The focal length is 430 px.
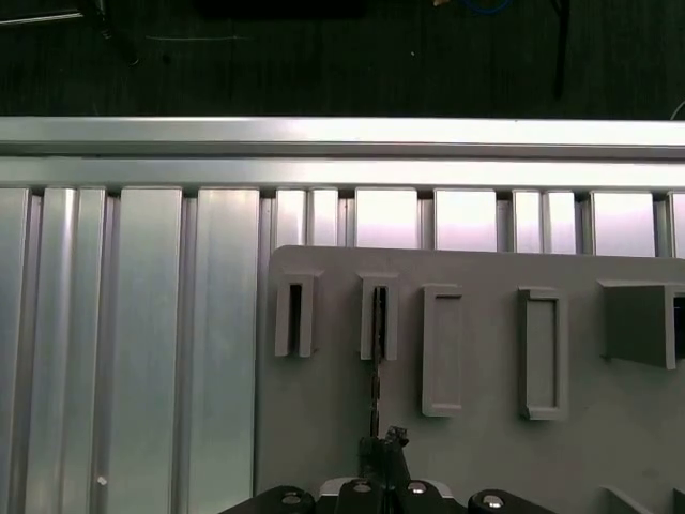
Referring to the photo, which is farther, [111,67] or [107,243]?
[111,67]

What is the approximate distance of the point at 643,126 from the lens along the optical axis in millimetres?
211

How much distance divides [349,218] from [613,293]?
128 millimetres

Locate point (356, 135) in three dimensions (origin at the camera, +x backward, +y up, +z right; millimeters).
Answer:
(-209, 63, 8)

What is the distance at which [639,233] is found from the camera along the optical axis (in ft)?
0.686

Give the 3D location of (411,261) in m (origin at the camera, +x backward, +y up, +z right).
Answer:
(-0.201, 0.000, 0.033)

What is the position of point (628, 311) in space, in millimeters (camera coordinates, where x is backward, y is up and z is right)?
(-183, -21, 125)

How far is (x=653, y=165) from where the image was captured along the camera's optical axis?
0.212 m

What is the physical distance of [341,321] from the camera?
0.657 ft

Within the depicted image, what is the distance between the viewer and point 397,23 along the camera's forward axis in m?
1.027

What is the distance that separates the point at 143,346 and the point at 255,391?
0.058 meters

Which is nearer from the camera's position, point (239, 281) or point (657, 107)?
point (239, 281)

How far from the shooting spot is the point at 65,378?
8.01 inches

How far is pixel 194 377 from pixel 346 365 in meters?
0.074

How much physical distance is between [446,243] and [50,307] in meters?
0.196

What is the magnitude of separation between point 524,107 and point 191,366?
1051 millimetres

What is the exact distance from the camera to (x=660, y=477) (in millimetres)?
197

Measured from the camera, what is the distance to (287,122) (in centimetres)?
21.0

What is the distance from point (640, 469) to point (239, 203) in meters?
0.229

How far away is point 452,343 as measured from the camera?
191mm

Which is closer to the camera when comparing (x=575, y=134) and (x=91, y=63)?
(x=575, y=134)
